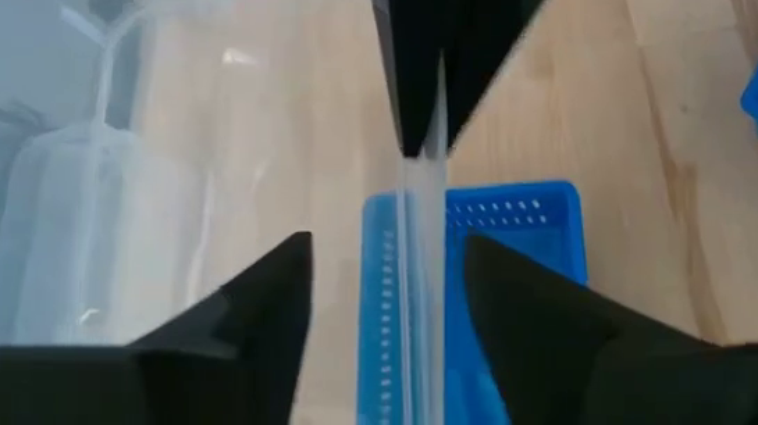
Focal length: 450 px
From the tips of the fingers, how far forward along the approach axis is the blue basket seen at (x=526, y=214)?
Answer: about 13.0 centimeters
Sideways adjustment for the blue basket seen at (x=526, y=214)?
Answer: 8.7 centimeters right
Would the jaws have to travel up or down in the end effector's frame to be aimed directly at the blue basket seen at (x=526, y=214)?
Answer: down
